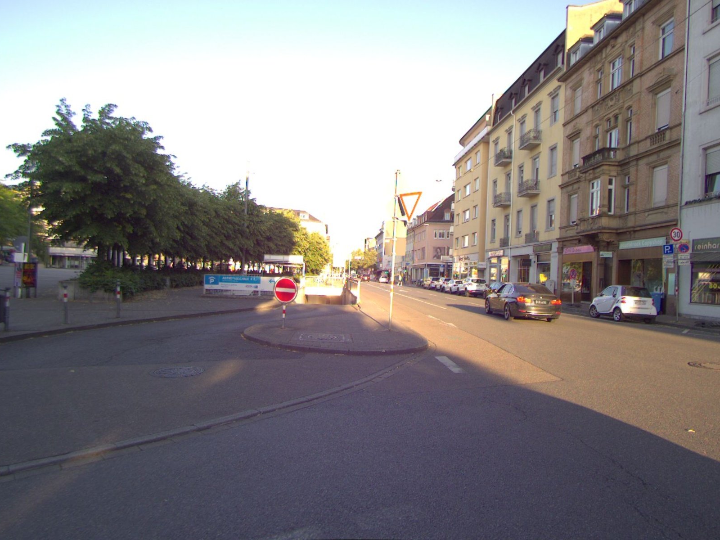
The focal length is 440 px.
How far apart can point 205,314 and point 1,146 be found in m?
9.15

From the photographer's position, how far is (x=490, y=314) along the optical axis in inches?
688

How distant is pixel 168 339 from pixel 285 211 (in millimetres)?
43288

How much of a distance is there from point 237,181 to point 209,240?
876 centimetres

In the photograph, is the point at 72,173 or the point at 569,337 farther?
the point at 72,173

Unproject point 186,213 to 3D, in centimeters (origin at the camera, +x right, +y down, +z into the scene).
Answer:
(-1099, -343, 2793)

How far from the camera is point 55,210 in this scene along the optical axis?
1534 cm

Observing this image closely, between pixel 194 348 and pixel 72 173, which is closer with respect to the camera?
pixel 194 348

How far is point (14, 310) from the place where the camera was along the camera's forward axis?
12583mm

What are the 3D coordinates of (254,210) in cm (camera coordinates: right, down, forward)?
(-975, -525, 4077)

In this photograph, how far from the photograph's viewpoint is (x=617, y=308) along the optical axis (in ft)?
62.4

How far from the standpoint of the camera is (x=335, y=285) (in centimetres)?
4158

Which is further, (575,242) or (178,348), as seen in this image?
(575,242)

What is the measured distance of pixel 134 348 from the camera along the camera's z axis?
8.20 m

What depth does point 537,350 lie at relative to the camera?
923cm

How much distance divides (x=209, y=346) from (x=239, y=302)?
9.49m

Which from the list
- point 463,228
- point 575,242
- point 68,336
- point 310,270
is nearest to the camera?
point 68,336

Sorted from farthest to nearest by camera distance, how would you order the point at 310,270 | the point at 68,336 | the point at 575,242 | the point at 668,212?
the point at 310,270 > the point at 575,242 > the point at 668,212 > the point at 68,336

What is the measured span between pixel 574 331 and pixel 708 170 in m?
15.2

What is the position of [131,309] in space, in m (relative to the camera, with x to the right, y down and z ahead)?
(-7.15, 1.20, 13.79)

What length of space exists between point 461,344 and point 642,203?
19597mm

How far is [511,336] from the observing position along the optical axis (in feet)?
36.5

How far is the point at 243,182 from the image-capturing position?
3982 cm
